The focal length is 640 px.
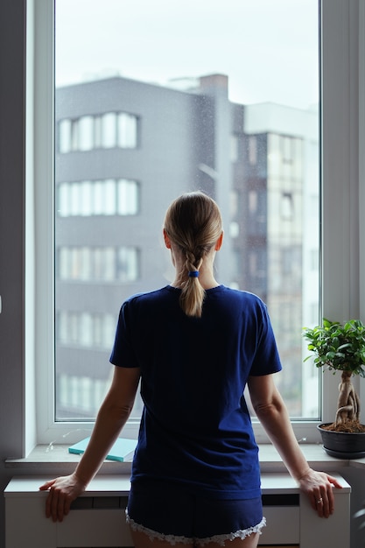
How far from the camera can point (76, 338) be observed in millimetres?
2176

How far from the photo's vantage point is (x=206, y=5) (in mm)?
2166

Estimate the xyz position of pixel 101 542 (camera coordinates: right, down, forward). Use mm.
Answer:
(-227, 755, 1788)

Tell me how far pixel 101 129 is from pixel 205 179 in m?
0.39

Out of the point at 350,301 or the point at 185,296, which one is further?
the point at 350,301

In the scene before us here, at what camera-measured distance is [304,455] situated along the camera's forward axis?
6.25ft

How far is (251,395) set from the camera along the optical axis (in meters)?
1.79

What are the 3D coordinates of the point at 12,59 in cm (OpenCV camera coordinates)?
(-52, -66, 195)

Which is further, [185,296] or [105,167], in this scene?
[105,167]

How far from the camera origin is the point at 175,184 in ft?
7.14

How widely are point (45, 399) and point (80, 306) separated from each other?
33 centimetres

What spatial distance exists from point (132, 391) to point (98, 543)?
1.47ft

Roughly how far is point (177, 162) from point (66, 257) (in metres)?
0.50

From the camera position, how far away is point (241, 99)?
2.17m

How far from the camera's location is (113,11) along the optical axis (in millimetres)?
2154

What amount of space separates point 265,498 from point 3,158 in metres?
1.28

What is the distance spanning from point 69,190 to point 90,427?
81cm

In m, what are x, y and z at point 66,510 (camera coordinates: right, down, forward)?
(-0.32, 0.65, 1.75)

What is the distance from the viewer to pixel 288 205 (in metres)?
2.19

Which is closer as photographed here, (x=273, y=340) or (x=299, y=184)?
(x=273, y=340)

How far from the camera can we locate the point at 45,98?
212 centimetres
